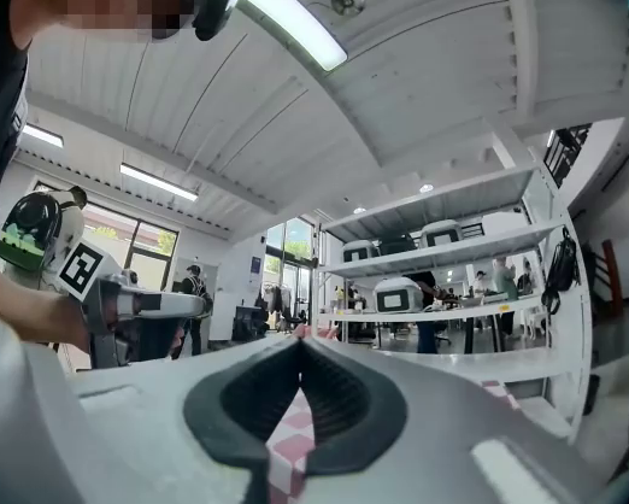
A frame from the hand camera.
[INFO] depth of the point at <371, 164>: 2.1m
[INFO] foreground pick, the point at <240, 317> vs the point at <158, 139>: the point at <158, 139>
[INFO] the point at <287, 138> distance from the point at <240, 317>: 3.9m
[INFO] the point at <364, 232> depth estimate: 1.9m
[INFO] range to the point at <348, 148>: 2.1m
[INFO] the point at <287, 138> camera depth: 2.0m
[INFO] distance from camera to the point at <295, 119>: 1.7m
